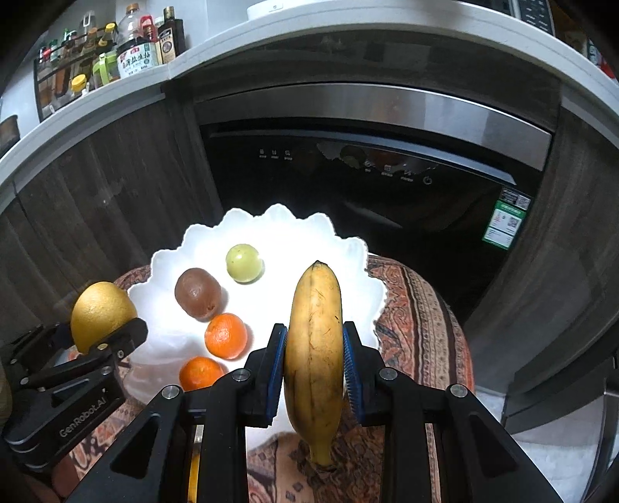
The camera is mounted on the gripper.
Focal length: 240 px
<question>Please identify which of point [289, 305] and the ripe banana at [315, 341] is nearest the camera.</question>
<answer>ripe banana at [315, 341]</answer>
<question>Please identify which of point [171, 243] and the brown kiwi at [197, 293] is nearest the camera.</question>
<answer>brown kiwi at [197, 293]</answer>
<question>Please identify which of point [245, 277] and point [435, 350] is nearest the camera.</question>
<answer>point [435, 350]</answer>
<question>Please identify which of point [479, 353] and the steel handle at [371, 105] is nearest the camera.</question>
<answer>steel handle at [371, 105]</answer>
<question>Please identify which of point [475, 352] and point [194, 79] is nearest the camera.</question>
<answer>point [194, 79]</answer>
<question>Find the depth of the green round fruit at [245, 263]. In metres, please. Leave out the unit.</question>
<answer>0.283</answer>
